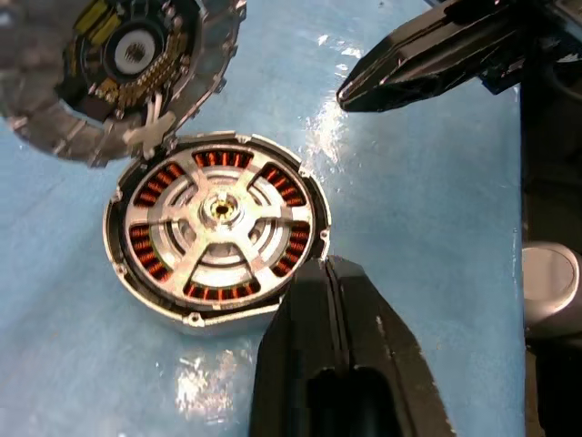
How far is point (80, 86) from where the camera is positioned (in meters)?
0.113

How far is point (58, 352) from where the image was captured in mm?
145

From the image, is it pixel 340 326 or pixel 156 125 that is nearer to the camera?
pixel 340 326

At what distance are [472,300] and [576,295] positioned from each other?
12.0cm

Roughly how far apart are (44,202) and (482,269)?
0.232 meters

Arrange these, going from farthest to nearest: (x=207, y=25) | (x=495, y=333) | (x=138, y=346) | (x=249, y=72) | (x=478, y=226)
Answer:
(x=249, y=72) → (x=478, y=226) → (x=495, y=333) → (x=138, y=346) → (x=207, y=25)

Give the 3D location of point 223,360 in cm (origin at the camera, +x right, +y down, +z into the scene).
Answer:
(-3.0, 6.0, 15.3)

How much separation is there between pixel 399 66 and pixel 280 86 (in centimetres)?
12.3

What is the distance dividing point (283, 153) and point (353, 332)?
0.382 feet

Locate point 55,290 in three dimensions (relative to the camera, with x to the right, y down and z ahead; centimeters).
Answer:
(-10.5, 3.1, 15.7)

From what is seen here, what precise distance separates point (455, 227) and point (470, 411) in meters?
0.096

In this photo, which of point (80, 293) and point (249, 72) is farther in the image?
point (249, 72)

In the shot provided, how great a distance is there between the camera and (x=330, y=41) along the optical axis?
27.5 centimetres

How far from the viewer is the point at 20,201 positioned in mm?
175

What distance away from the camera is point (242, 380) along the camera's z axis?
0.491 ft

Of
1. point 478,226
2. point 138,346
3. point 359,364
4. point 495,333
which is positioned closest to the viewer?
point 359,364

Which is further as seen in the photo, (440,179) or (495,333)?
(440,179)

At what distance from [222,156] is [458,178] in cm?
15.0

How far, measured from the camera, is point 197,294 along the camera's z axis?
13.5 centimetres

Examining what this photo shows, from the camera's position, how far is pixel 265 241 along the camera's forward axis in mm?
150

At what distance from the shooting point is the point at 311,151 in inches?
8.47

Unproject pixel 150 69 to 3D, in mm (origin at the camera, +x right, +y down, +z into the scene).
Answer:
(-51, -55, 128)

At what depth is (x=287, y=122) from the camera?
22.2cm
